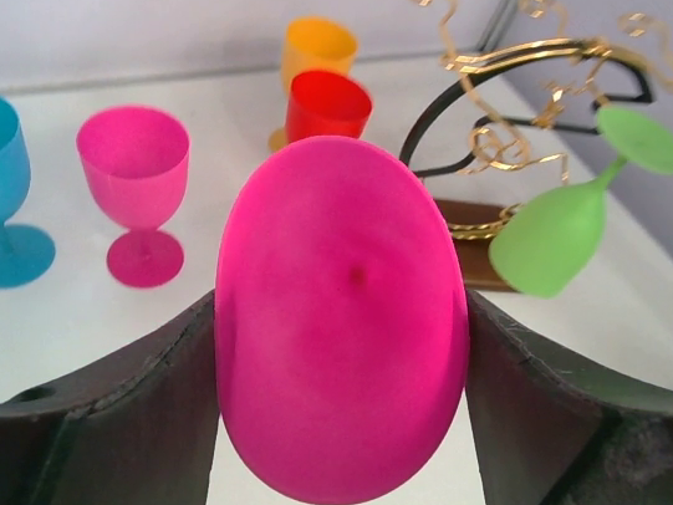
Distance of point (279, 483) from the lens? 121 millimeters
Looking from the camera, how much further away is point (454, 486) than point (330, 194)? 334 millimeters
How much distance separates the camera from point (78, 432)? 64 millimeters
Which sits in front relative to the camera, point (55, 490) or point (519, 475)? point (55, 490)
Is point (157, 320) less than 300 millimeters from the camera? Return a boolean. false
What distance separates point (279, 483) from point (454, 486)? 388 millimeters
